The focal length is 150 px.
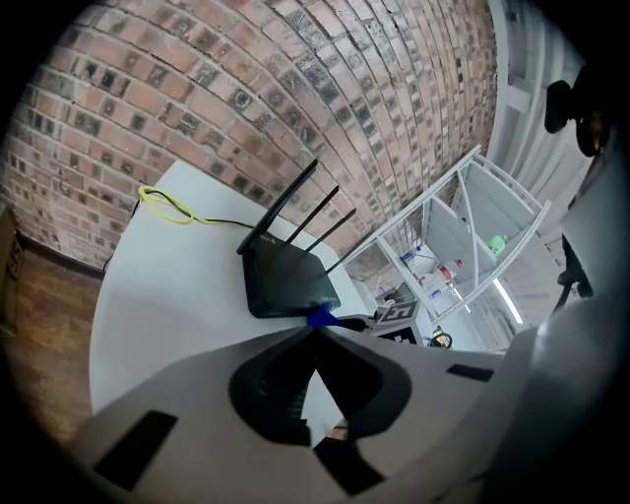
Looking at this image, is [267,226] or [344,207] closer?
[267,226]

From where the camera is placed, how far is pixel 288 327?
0.871ft

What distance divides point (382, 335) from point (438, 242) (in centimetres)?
139.3

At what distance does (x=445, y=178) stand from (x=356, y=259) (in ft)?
2.827

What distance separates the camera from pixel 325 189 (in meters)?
0.561

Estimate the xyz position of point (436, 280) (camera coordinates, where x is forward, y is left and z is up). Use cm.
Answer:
(81.1, -80.5, -20.1)

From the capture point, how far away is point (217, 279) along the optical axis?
0.696 feet

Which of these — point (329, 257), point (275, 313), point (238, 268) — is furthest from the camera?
point (329, 257)

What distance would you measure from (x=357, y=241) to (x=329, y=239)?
246mm

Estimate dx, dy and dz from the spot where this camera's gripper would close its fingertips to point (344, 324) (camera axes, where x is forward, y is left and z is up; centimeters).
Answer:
(18.3, -5.4, -10.5)

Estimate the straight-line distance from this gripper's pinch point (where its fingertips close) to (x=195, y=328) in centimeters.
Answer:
16.6

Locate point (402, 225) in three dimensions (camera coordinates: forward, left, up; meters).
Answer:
(1.061, -0.687, 0.188)

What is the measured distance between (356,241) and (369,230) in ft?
0.359

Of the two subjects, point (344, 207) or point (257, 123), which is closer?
point (257, 123)

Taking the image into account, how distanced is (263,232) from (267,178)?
23.3 centimetres

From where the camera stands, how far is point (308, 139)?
0.390m

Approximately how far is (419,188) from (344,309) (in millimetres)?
863

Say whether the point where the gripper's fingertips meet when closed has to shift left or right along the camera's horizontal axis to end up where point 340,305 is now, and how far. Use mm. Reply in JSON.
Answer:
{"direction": "right", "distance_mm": 61}

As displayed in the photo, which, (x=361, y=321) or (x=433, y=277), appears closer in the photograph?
(x=361, y=321)

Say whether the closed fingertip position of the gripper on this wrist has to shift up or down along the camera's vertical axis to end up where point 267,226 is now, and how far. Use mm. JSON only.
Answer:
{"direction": "up", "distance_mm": 107}

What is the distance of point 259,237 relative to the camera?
0.295m

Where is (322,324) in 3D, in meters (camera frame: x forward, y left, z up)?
(0.278, -0.015, -0.149)

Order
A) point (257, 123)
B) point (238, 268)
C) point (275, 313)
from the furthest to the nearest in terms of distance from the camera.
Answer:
point (257, 123)
point (238, 268)
point (275, 313)

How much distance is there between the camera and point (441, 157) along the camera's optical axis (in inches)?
25.00

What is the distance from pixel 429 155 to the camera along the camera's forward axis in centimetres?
59.3

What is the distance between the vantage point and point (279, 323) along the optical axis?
0.255 meters

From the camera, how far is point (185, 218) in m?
0.221
